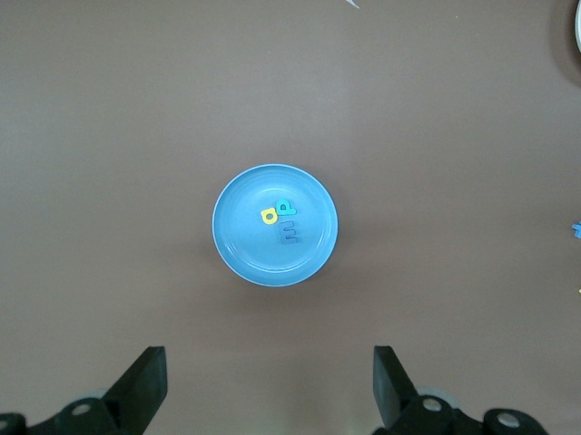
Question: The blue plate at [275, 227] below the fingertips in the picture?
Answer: No.

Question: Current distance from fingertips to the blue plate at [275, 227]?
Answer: 0.409 metres.

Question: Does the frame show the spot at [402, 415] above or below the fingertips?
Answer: Below.

